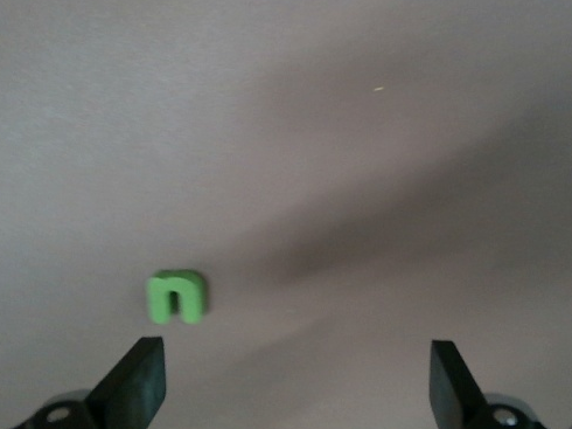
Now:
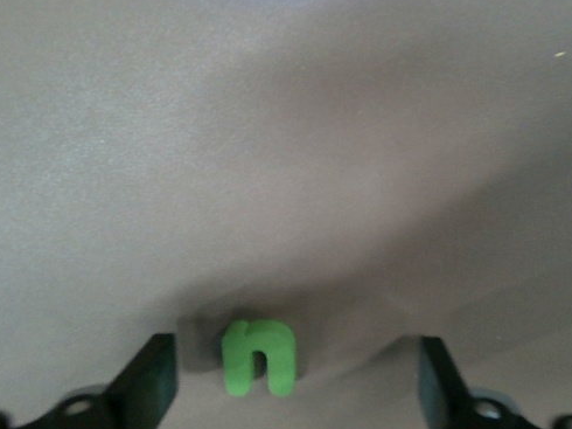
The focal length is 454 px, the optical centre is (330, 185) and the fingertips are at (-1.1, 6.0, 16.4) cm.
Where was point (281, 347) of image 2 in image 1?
[191, 289]
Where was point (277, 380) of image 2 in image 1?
[189, 311]
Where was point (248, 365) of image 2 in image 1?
[165, 301]
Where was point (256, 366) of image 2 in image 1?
[172, 302]
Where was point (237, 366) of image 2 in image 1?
[157, 301]
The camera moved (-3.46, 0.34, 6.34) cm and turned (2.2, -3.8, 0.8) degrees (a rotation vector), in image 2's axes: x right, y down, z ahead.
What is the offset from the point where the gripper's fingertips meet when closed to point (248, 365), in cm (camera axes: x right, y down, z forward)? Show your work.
Same point in image 1: (165, 301)
Lens distortion: small
Corrected for the turn = (165, 301) rotated by (-2.2, 3.8, -0.8) degrees = (199, 319)
Parallax in x = 199 - 248 = -49 px
Pixels from centre = 199 - 330 = -131 px
Depth = (focal length * move right - pixels from centre * move ahead) / parallax = (454 * (-3.46) - (-131) * 6.34) / (-49) = (-1570.84 - (-830.54)) / (-49) = -740.3 / (-49) = 15.1 cm
Right of the camera = (x - centre x) * depth / focal length = (248 - 330) * 15.1 / 454 = -2.7 cm
Down from the camera = (y - centre y) * depth / focal length = (365 - 185) * 15.1 / 454 = 6.0 cm
Offset = (right, down, depth) - fingertips = (-2.7, 6.0, 15.1) - (-1.1, 6.0, 16.4) = (-1.6, 0.0, -1.3) cm
Would closing now pinch that exact spot? yes
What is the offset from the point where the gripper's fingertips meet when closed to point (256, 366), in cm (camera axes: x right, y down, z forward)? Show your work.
Same point in image 1: (172, 302)
Lens distortion: small
Corrected for the turn = (172, 302) rotated by (-2.2, 3.8, -0.8) degrees = (205, 320)
Parallax in x = 205 - 256 = -51 px
Pixels from centre = 205 - 330 = -125 px
Depth = (focal length * move right - pixels from centre * move ahead) / parallax = (454 * (-3.46) - (-125) * 6.34) / (-51) = (-1570.84 - (-792.5)) / (-51) = -778.34 / (-51) = 15.3 cm
Right of the camera = (x - centre x) * depth / focal length = (256 - 330) * 15.3 / 454 = -2.5 cm
Down from the camera = (y - centre y) * depth / focal length = (366 - 185) * 15.3 / 454 = 6.1 cm
Offset = (right, down, depth) - fingertips = (-2.5, 6.1, 15.3) - (-1.1, 6.0, 16.4) = (-1.4, 0.1, -1.1) cm
Would closing now pinch that exact spot? yes
